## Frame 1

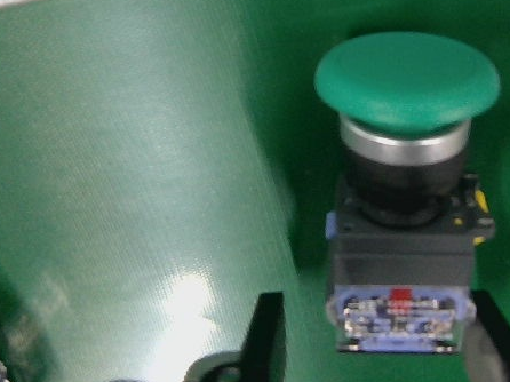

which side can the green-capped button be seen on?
Right.
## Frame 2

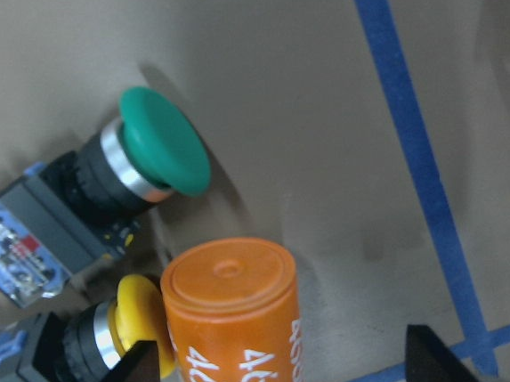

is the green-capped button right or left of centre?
Left.
